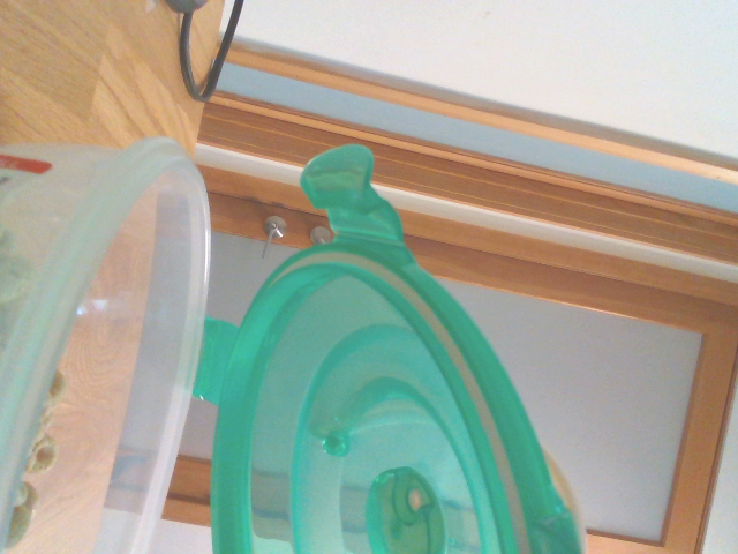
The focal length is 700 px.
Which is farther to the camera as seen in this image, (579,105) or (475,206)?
(475,206)

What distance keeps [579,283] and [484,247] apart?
336mm

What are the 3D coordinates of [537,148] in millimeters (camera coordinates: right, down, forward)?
(484, -354, 2032)

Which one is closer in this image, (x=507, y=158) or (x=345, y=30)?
(x=345, y=30)

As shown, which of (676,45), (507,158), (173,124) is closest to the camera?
(173,124)

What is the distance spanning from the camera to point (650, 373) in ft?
7.563

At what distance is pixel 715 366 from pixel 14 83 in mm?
2427

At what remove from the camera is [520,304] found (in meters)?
2.338

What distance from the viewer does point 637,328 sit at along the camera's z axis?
2322mm

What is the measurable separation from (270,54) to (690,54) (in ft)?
1.606

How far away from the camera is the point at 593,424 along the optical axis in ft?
7.518

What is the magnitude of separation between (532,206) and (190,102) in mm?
1766

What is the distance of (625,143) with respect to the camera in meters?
0.955

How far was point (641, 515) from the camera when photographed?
225.4 centimetres

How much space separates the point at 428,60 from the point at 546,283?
1.596m

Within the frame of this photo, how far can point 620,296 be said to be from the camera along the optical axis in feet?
7.666

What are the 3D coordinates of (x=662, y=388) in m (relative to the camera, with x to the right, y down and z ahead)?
(0.951, 0.384, 2.300)

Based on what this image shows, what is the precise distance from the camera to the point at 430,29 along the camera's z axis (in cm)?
80.7

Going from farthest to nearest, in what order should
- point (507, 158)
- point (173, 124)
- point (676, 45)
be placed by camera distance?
point (507, 158), point (676, 45), point (173, 124)

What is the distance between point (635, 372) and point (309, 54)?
5.964 feet

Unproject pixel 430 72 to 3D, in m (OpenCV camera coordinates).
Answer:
(0.075, -0.249, 0.881)

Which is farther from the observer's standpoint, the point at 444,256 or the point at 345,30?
the point at 444,256

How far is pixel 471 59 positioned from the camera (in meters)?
0.848
